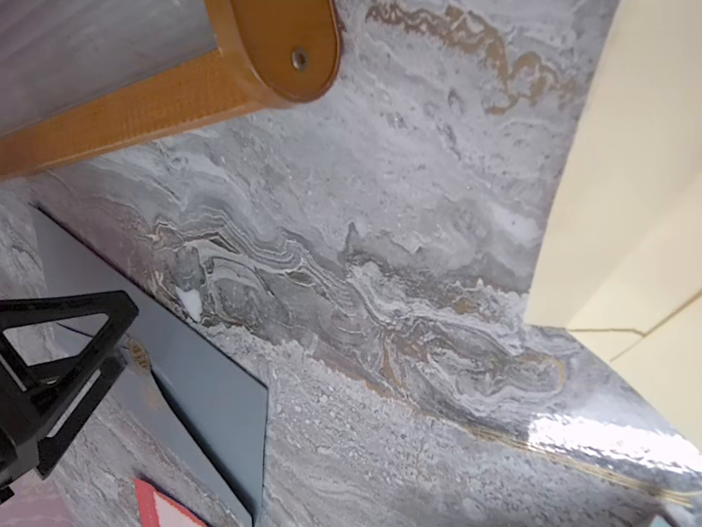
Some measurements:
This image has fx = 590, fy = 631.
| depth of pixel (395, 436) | 25 cm |
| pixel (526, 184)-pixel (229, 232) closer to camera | Pixel (526, 184) |
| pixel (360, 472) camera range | 27 cm |
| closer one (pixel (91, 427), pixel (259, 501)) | Pixel (259, 501) |
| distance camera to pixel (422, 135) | 19 cm |
